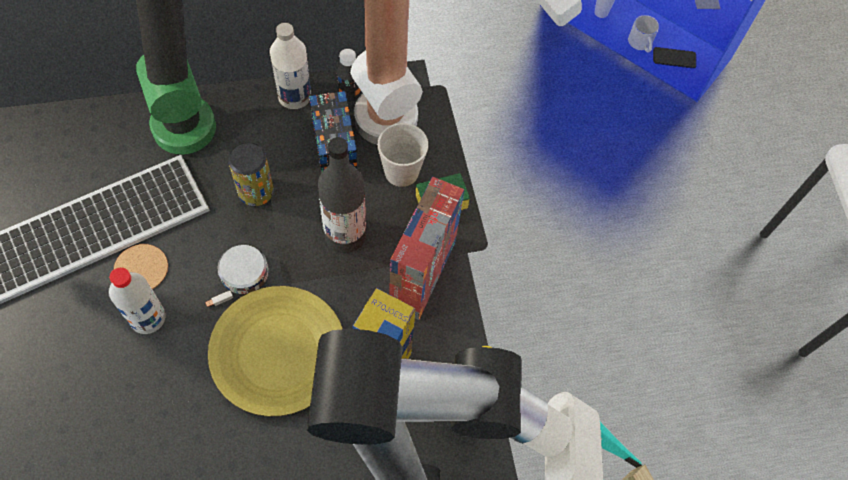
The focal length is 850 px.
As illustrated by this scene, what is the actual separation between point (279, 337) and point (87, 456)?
35.6 cm

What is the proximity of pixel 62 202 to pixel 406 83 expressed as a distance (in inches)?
26.37

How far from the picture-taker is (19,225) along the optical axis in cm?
152.5

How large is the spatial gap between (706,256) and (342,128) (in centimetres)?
142.1

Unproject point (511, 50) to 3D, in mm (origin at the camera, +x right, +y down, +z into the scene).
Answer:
(295, -639, 2868)

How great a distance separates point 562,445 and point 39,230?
1.027 metres

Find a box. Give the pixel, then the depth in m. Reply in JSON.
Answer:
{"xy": [332, 125], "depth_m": 1.578}

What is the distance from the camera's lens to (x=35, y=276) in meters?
1.480

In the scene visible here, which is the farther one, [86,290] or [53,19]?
[53,19]

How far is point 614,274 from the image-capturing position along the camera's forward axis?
2.513 m

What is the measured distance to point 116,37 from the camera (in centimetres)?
190.3

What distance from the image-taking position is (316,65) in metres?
2.114

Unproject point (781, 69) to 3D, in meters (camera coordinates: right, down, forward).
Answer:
(1.212, -0.578, 2.884)

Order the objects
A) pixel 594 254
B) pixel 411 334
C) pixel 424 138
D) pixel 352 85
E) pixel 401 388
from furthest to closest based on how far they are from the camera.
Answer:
1. pixel 594 254
2. pixel 352 85
3. pixel 424 138
4. pixel 411 334
5. pixel 401 388

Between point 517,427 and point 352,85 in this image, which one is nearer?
point 517,427

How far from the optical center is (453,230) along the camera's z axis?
1462 mm

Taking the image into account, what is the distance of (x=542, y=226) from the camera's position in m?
2.574

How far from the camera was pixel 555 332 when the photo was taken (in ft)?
7.950
